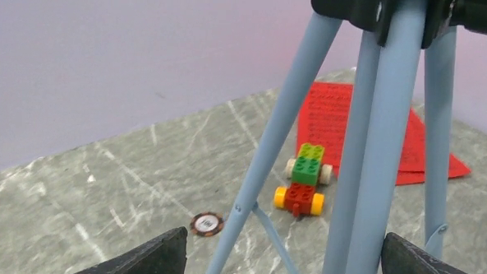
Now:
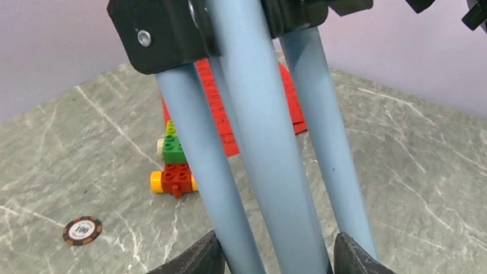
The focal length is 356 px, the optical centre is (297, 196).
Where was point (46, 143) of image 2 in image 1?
[195, 143]
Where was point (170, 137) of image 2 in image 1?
[302, 159]
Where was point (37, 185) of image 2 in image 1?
[180, 176]
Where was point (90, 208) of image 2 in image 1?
[217, 206]
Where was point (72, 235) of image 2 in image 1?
[198, 226]
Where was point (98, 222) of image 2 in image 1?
[221, 220]
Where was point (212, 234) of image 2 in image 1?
moved
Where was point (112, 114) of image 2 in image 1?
[252, 130]
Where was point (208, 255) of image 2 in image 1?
on the gripper
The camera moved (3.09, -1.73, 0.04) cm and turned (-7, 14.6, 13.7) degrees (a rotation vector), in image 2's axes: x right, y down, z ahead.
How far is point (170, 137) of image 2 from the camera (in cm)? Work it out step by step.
Same point in image 1: (302, 159)
Lens distortion: small
With the camera's turn undone = (302, 159) rotated by (7, -14.6, -13.7) degrees = (195, 124)
Parallax in x = 195 - 170 = 25 px
Pixels from centre = 195 - 297 = -102 px
Depth = (focal length · move right - pixels from centre · move ahead) / parallax = (356 · 3.09 - (-102) · 0.04) / 25 = (1100.04 - (-4.08)) / 25 = 1104.12 / 25 = 44.2 cm
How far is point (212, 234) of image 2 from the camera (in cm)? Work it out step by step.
Same point in image 1: it moved, so can't triangulate
Depth ≈ 13.4 cm
